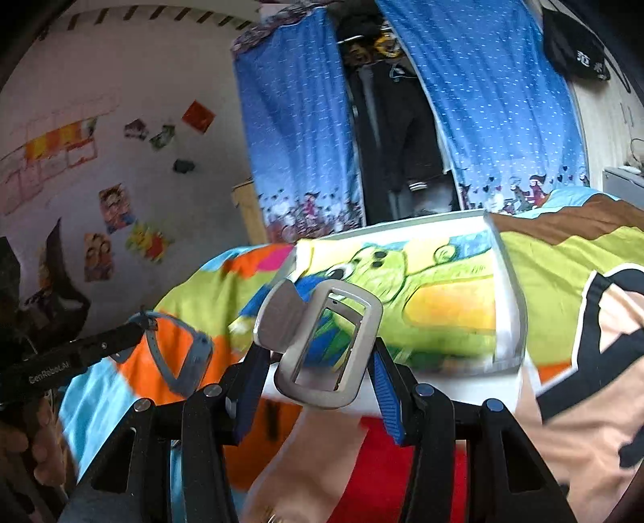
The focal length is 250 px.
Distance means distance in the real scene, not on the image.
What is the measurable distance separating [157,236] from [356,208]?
168.7 centimetres

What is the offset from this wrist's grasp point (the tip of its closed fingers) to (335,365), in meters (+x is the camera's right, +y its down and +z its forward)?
(0.019, 0.059, 0.139)

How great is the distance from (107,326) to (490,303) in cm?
222.0

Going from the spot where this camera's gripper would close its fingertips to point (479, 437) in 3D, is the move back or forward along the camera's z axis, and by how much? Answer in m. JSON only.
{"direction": "back", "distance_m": 0.075}

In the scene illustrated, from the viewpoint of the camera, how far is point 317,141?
1.006m

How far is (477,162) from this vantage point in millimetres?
730

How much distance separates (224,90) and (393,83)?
2390 mm

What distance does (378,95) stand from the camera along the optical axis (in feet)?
2.638

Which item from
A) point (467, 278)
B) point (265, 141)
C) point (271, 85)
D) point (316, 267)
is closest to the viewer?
point (467, 278)

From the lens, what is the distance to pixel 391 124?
84.7 cm

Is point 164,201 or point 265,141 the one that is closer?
point 265,141

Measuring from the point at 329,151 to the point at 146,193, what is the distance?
1649 millimetres

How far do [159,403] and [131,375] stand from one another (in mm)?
107

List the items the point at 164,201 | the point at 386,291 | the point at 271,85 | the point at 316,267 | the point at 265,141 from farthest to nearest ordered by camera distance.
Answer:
the point at 164,201
the point at 265,141
the point at 271,85
the point at 316,267
the point at 386,291

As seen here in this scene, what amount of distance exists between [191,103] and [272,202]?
1.848 metres

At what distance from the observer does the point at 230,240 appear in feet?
7.898

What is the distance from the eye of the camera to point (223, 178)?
89.54 inches

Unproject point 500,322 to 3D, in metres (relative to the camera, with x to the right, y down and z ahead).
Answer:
(0.196, 0.045, 0.210)

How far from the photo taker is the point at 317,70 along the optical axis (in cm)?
80.7

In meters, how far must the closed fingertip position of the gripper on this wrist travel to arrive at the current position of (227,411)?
0.068

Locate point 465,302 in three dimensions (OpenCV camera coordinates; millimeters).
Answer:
(173, 26, 253)

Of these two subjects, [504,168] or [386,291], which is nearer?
[386,291]

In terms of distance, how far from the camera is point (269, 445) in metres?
0.229

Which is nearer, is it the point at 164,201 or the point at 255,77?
the point at 255,77

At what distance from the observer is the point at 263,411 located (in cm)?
27.1

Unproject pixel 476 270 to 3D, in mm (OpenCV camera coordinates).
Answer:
(205, -13, 272)

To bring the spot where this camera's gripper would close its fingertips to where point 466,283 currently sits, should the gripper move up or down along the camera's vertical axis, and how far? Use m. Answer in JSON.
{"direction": "up", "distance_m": 0.033}
